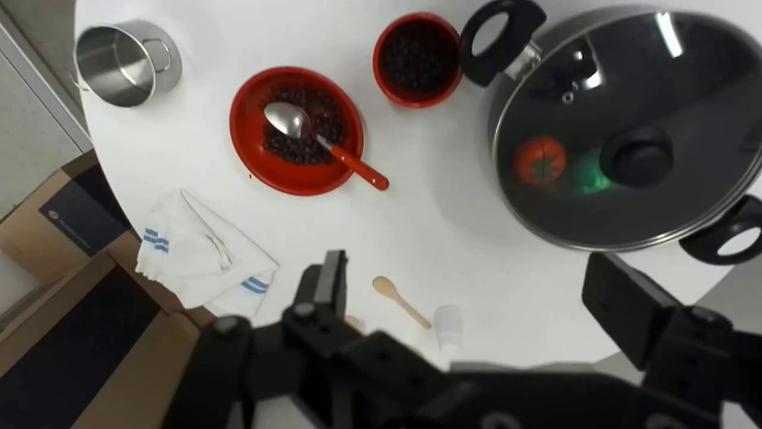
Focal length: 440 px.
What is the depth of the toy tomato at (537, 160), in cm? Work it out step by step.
Physical size ≈ 6.1 cm
Edges: (514, 160), (566, 160)
Size in pixels = 566 − 514 = 52 px
Distance from the camera = focal length × physical size ÷ size in pixels = 440 × 6.1 ÷ 52 = 51.6 cm
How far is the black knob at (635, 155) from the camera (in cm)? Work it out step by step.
Physical size ≈ 5.3 cm
Edges: (632, 129), (640, 187)
Size in pixels = √((640 − 632)² + (187 − 129)²) = 59 px
Distance from the camera = focal length × physical size ÷ size in pixels = 440 × 5.3 ÷ 59 = 39.5 cm
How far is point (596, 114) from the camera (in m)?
0.492
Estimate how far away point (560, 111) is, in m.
0.504
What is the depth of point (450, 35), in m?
0.434
